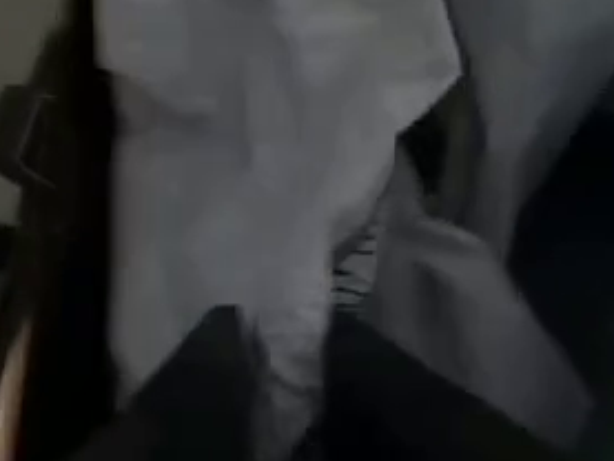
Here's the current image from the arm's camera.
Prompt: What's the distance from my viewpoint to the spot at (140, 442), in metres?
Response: 0.064 m, roughly.

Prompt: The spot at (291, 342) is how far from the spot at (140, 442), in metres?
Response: About 0.037 m, straight-line.

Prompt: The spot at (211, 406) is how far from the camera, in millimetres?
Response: Approximately 72 mm.

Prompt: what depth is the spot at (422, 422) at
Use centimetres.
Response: The camera is 7.0 cm from the spot at (422, 422).

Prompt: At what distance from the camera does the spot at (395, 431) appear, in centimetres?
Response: About 6.9 cm.

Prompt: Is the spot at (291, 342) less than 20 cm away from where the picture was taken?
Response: yes

